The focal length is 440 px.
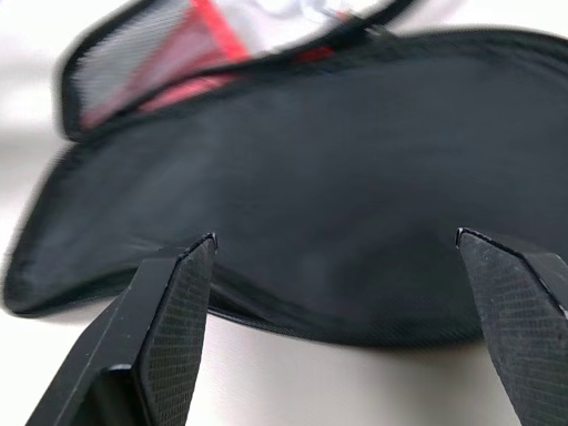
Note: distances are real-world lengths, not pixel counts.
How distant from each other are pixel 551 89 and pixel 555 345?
0.444ft

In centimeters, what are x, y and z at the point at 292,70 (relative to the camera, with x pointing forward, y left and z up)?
(21.8, -0.4, 7.1)

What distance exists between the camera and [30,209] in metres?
0.23

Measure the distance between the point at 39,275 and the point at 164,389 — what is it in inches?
6.37

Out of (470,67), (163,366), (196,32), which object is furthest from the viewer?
(196,32)

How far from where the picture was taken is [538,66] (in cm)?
17.2

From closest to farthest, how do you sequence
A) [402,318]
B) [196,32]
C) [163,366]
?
[163,366] < [402,318] < [196,32]

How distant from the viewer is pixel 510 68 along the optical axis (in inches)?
6.93

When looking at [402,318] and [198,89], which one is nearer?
[402,318]

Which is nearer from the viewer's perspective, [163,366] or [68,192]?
[163,366]

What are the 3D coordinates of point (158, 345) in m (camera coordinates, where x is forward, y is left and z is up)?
(0.067, 0.019, -0.020)

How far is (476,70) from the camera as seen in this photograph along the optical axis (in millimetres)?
181

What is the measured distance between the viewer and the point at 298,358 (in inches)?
5.63

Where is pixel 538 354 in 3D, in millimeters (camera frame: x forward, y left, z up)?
(71, -42, -23)

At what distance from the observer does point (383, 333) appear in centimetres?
13.3

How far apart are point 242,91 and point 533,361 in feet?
0.60

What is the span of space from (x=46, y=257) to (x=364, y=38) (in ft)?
0.61

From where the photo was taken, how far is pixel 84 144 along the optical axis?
0.24 metres

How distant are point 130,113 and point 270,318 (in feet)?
0.51

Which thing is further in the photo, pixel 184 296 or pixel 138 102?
pixel 138 102

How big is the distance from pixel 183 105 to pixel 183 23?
0.257ft

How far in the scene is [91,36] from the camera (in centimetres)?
29.7

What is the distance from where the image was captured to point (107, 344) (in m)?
0.06
